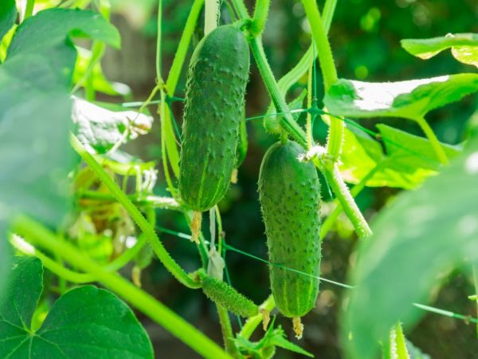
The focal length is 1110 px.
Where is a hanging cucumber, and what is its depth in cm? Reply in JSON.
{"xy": [213, 117], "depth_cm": 67.8}
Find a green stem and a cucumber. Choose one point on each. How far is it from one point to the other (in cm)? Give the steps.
Green stem: at (134, 215), depth ~ 71.9 cm
Cucumber: at (291, 228), depth ~ 70.2 cm
Difference in the image plane ~ 10.1 cm
Depth difference = 71.9 - 70.2 = 1.7 cm
Total distance = sqrt(difference in the image plane**2 + depth difference**2) = sqrt(10.1**2 + 1.7**2) = 10.2 cm
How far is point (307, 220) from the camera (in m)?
0.706
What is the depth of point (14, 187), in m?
0.446
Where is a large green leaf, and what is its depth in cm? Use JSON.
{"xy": [396, 160], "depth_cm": 88.6}
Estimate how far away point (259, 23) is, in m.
0.701
